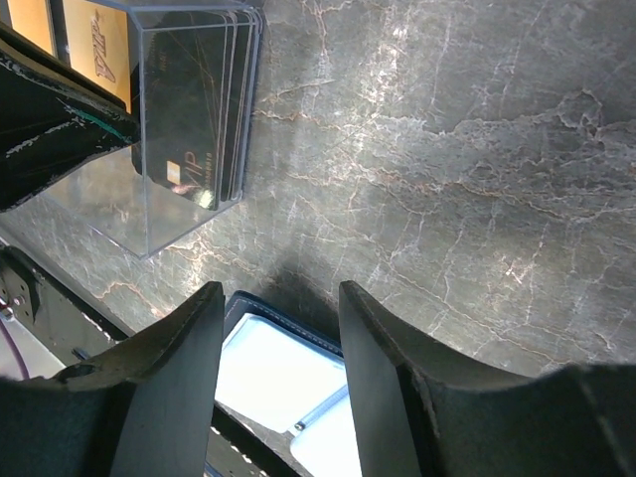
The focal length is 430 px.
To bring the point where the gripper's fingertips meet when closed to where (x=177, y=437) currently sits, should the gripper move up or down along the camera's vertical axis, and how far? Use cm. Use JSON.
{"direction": "down", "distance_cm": 2.1}

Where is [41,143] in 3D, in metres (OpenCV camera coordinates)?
(-0.109, -0.037, 0.160)

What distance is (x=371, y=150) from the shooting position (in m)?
0.17

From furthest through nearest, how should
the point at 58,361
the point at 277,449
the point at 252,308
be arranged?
the point at 58,361 → the point at 277,449 → the point at 252,308

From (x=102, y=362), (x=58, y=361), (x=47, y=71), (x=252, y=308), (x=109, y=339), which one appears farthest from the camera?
(x=58, y=361)

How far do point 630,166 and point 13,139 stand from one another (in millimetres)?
206

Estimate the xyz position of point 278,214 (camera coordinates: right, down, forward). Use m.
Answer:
(-0.019, -0.012, 0.208)

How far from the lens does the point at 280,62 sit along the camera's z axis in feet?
0.57

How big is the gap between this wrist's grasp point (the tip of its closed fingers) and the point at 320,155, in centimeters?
6.4

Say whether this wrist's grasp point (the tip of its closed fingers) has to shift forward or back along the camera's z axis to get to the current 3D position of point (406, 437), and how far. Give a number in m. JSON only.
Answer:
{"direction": "back", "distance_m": 0.081}

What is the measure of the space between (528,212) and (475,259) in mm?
27

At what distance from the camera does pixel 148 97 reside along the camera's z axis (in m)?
0.15

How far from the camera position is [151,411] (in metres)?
0.07

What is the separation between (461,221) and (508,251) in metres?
0.02

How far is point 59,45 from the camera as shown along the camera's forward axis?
0.21 metres

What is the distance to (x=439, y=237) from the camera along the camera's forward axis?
172 millimetres

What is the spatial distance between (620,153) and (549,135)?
19mm

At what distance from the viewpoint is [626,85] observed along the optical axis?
0.12m

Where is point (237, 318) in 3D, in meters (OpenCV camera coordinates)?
(-0.041, 0.040, 0.212)

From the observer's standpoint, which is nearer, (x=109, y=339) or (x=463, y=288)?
(x=463, y=288)

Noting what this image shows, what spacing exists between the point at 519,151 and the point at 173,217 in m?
0.14

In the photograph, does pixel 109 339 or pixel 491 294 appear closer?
pixel 491 294

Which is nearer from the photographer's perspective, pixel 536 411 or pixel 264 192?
pixel 536 411

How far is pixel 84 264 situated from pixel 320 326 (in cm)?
22.0

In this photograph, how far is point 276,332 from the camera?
20.6cm

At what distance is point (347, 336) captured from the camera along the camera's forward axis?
130 mm

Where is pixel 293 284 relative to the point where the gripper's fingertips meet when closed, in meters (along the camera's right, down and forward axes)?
(0.000, 0.006, 0.074)
